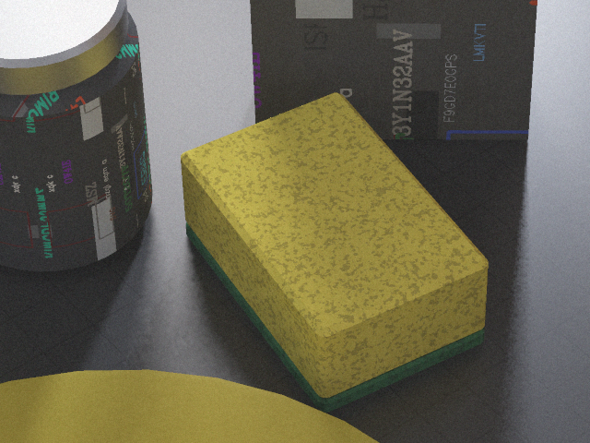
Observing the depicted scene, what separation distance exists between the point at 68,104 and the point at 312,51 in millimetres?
106

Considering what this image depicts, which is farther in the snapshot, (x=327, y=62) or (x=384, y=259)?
(x=327, y=62)

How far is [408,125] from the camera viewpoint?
822mm

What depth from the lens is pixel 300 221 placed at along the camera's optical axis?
0.746 meters

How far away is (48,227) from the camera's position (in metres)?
0.763

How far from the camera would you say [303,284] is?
2.381 ft

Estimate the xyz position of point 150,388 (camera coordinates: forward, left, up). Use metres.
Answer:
(0.725, 0.045, -0.052)

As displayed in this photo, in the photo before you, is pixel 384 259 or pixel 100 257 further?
pixel 100 257

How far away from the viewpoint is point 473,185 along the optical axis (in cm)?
81.1

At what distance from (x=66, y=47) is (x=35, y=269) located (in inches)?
3.58

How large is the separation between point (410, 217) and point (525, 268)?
0.187 ft

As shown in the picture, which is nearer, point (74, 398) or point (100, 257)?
point (74, 398)

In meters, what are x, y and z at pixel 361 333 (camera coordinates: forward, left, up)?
(0.721, -0.021, -0.035)

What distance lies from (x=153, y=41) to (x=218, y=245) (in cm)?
13.0

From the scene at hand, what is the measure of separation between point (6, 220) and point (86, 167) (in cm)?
3.5

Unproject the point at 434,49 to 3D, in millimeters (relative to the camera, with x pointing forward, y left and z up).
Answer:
(797, -48, 59)

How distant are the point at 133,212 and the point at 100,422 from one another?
0.090 metres

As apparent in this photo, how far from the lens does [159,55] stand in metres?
0.863

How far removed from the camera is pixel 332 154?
0.767 m

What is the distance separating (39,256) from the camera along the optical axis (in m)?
0.772

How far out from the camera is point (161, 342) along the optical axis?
2.500 ft
